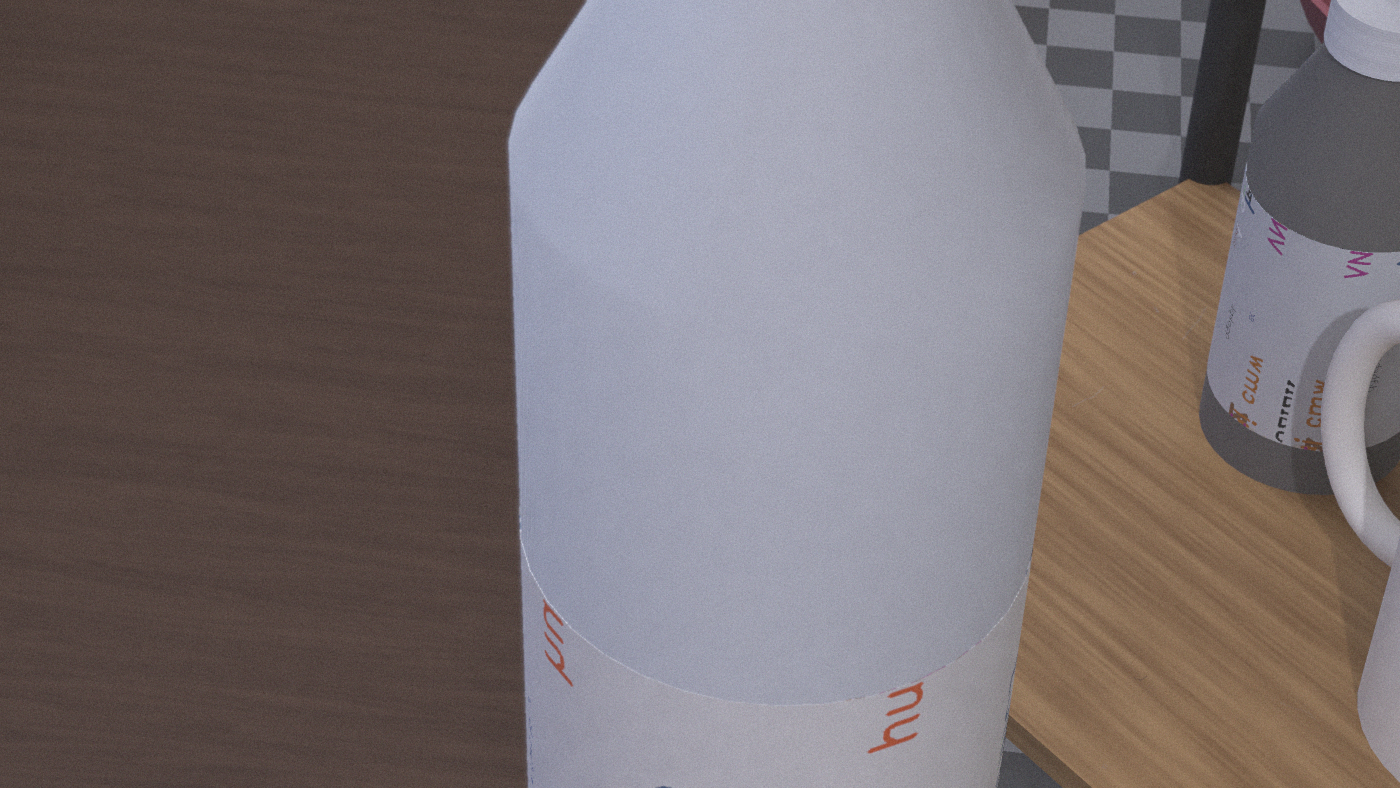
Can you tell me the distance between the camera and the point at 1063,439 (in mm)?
696

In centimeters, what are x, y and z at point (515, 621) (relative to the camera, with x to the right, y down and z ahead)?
(-12.6, 15.5, 183.7)

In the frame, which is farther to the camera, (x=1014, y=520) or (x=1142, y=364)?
(x=1142, y=364)

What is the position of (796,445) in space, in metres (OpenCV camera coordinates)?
(0.014, 0.007, 0.391)

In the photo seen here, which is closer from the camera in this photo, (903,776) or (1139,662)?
(903,776)

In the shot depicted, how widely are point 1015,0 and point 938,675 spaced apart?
0.465 meters

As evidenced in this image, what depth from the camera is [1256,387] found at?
26.33 inches

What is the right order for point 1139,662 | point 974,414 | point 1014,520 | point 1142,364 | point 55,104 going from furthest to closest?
1. point 55,104
2. point 1142,364
3. point 1139,662
4. point 1014,520
5. point 974,414

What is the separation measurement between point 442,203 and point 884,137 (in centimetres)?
183.0

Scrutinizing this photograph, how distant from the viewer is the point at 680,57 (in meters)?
0.374

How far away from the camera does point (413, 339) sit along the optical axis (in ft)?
6.745

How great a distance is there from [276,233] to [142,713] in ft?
1.676

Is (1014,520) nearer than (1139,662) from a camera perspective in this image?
Yes

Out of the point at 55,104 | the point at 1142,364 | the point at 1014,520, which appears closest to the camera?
the point at 1014,520

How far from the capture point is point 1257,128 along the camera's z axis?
642mm

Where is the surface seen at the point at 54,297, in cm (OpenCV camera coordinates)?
(-50.0, -7.5, 208.4)

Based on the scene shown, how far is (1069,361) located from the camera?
2.358 feet

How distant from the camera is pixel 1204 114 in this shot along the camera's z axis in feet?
2.507

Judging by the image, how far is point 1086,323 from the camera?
28.77 inches

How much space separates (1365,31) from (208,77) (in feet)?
5.921

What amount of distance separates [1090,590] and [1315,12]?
0.765 ft

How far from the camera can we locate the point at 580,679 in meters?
0.446

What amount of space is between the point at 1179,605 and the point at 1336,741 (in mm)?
53
